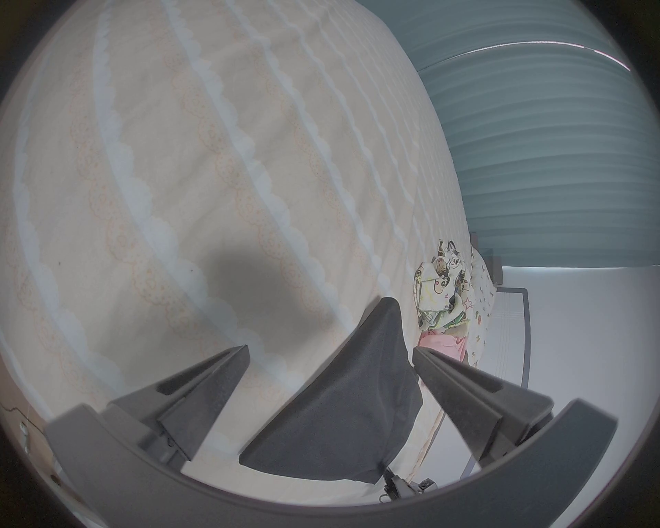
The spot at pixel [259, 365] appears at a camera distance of 11.3 centimetres.
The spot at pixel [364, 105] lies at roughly 20.3 centimetres from the camera.
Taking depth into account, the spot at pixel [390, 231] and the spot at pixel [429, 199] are 23.2 centimetres apart.
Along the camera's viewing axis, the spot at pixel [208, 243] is 9.4 centimetres out.
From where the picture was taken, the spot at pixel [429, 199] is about 37.0 centimetres away.
